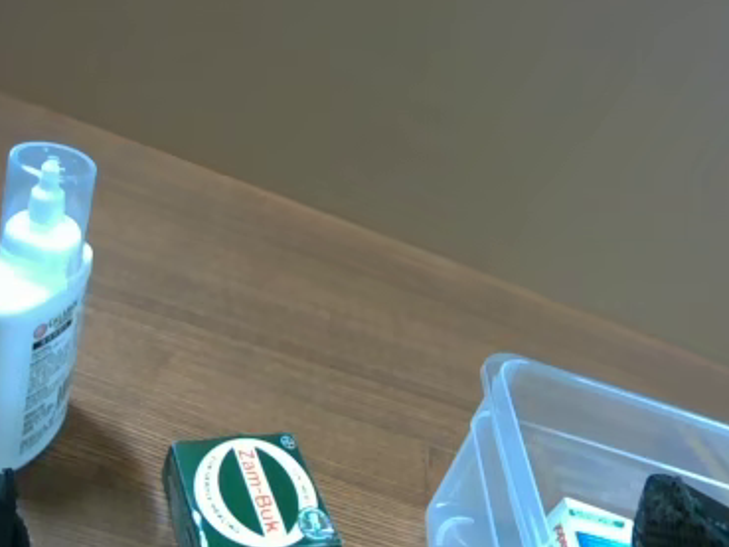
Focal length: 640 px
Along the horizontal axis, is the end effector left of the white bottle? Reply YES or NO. NO
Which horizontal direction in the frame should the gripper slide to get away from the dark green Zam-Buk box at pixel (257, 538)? Right
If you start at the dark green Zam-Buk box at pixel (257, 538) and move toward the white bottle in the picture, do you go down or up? Up
